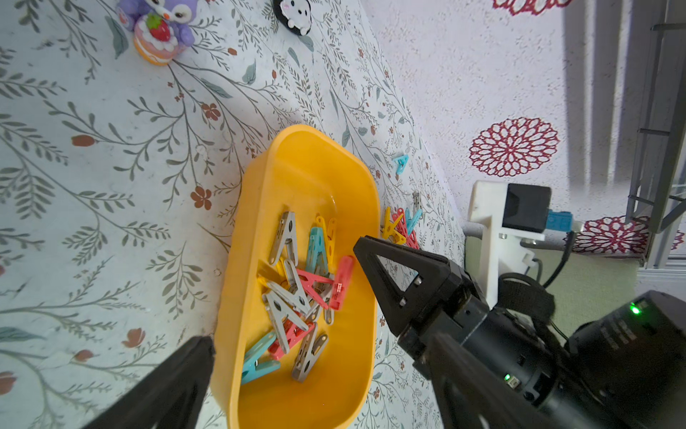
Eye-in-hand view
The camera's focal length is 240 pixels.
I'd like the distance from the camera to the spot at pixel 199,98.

Roughly 8.5in from the viewpoint.

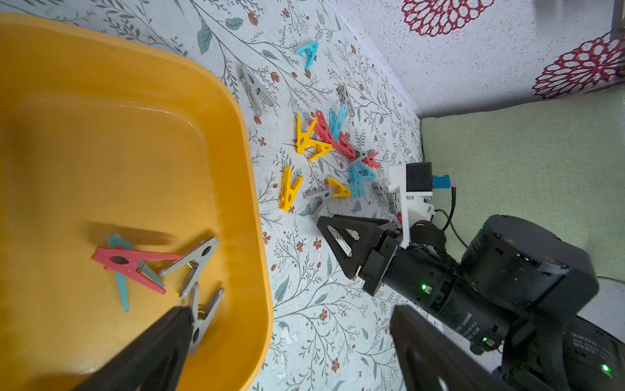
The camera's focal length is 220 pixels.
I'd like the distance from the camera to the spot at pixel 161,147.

Roughly 7.8in from the viewpoint.

